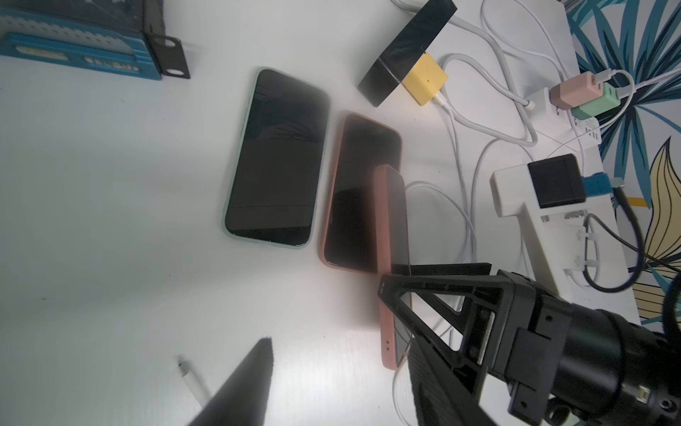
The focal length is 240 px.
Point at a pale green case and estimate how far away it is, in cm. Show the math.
Position in the image: (278, 154)
Edge pixels: (264, 240), (297, 79)
Span in the image = sqrt((297 - 264)^2 + (240 - 79)^2) = 164 px
Actual span: about 14.5 cm
Depth = focal length * actual span / span in the image = 240 * 14.5 / 164 = 21.2 cm
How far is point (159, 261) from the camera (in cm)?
17.1
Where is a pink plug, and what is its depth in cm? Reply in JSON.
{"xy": [575, 88], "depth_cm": 34.2}
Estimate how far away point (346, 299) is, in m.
0.22
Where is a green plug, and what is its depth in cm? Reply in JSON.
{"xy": [597, 105], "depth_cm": 36.3}
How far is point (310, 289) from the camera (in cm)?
21.1
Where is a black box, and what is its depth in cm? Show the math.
Position in the image: (405, 48)
Edge pixels: (394, 38), (419, 58)
Span in the image = sqrt((419 - 394)^2 + (58 - 38)^2) = 32 px
Actual span: about 3.1 cm
Depth = focal length * actual span / span in the image = 240 * 3.1 / 32 = 23.2 cm
